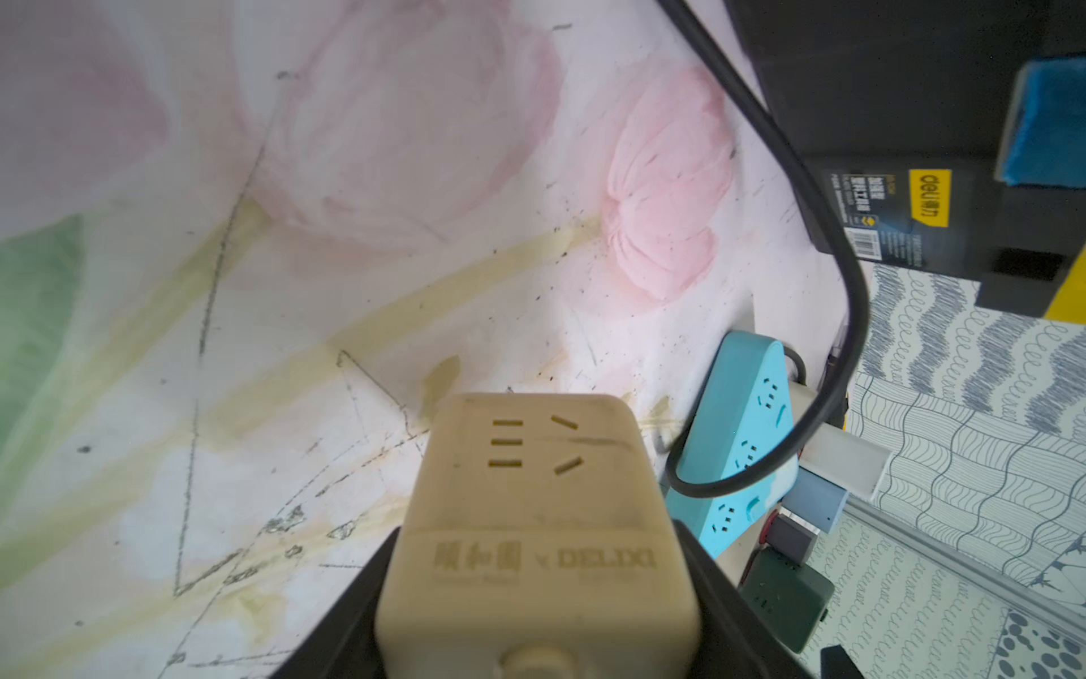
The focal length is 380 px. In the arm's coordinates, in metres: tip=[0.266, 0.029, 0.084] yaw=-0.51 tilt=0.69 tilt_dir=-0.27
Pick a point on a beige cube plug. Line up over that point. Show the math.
Beige cube plug: at (541, 516)
Going straight down, the gripper lands at: (423, 425)
Gap right in the image ≈ -0.009 m (measured parallel to the ground, though from here the point appears right of the landing spot)
Gap up in the image ≈ 0.022 m (measured parallel to the ground, though from here the point appears below the landing spot)
Image right, in the arm's axes = (cos(yaw), sin(yaw)) = (cos(-0.51), sin(-0.51)) = (0.873, -0.488)
Image up, in the arm's axes = (-sin(yaw), cos(yaw)) = (0.488, 0.873)
Move = gap right × image right + gap up × image up = -0.009 × (0.873, -0.488) + 0.022 × (0.488, 0.873) = (0.003, 0.024) m
Target = tip + move = (0.266, 0.029) + (0.003, 0.024) = (0.269, 0.053) m
Length of the move = √(0.003² + 0.024²) = 0.024 m
Already lined up (within 0.02 m)? 0.024 ≥ 0.02, so no
